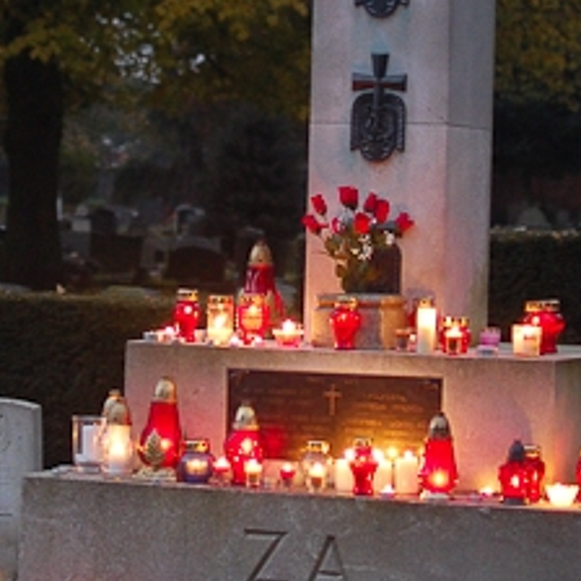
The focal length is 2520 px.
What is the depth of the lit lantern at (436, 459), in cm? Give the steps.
Opposite edges: (438, 413), (438, 495)
True size ~ 29.5 cm
Size in the image = 495 - 413 = 82 px
Depth = focal length * true size / size in the image = 2520 * 29.5 / 82 = 906.6 cm
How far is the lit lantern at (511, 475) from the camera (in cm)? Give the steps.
Opposite edges: (517, 439), (520, 503)
True size ~ 22.7 cm
Size in the image = sqrt((520 - 517)**2 + (503 - 439)**2) = 64 px
Depth = focal length * true size / size in the image = 2520 * 22.7 / 64 = 893.8 cm
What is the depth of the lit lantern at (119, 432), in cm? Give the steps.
Opposite edges: (115, 390), (117, 474)
True size ~ 31.9 cm
Size in the image = sqrt((117 - 115)**2 + (474 - 390)**2) = 84 px
Depth = focal length * true size / size in the image = 2520 * 31.9 / 84 = 957.0 cm
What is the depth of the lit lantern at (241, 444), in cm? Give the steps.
Opposite edges: (239, 405), (251, 483)
True size ~ 29.2 cm
Size in the image = sqrt((251 - 239)**2 + (483 - 405)**2) = 79 px
Depth = focal length * true size / size in the image = 2520 * 29.2 / 79 = 931.4 cm
